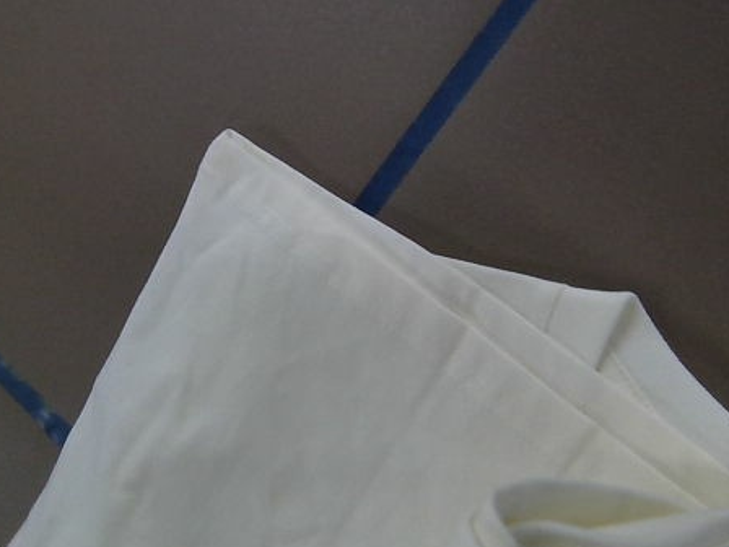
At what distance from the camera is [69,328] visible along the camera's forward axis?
325mm

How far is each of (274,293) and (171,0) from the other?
0.133 metres

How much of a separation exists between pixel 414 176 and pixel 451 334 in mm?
60

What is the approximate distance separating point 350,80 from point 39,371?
0.184 meters

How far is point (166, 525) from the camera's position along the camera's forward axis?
0.302 m

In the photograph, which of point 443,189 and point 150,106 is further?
point 150,106

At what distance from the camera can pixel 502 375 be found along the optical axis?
261mm

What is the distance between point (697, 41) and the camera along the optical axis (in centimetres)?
25.0

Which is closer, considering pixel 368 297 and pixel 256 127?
pixel 368 297

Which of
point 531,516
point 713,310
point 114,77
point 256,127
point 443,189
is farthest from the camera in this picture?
point 114,77

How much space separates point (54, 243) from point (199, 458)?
0.378 ft

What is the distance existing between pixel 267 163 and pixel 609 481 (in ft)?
0.551

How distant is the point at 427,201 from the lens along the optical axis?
277 millimetres

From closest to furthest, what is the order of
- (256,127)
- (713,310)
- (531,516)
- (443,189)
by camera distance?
1. (531,516)
2. (713,310)
3. (443,189)
4. (256,127)

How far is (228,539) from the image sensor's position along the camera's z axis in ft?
0.962

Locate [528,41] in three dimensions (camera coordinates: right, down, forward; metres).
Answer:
(0.058, -0.082, 0.268)

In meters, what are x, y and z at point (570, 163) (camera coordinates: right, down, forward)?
(0.071, -0.038, 0.261)

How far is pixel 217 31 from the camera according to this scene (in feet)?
1.012

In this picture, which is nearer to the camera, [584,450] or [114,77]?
[584,450]

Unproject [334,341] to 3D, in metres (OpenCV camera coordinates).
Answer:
(-0.011, 0.025, 0.282)

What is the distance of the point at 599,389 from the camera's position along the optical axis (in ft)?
0.816

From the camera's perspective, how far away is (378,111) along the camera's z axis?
284 millimetres

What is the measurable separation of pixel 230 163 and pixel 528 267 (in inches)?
4.80
